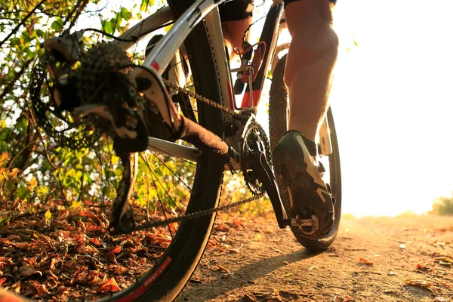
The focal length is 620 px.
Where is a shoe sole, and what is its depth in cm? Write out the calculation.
Location: (300, 183)
Edges: (280, 140), (326, 235)
Size in the image = sqrt((326 - 280)^2 + (235 - 140)^2) = 106 px
True size: about 20.9 cm
Depth = focal length * true size / size in the image = 620 * 20.9 / 106 = 122.2 cm
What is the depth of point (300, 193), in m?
1.25
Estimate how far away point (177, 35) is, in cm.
106.8
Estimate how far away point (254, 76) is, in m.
1.43
